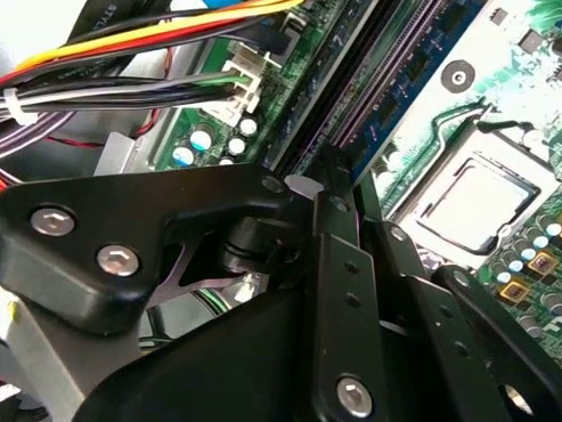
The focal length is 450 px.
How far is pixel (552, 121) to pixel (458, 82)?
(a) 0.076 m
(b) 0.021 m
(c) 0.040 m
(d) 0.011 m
c
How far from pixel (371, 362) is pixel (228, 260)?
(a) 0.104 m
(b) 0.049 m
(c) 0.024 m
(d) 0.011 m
b
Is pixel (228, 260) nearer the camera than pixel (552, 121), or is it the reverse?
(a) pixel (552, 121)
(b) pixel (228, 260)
b
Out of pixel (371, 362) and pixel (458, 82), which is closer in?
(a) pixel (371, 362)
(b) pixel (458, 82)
a
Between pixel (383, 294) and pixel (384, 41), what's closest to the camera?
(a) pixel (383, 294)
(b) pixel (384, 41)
a
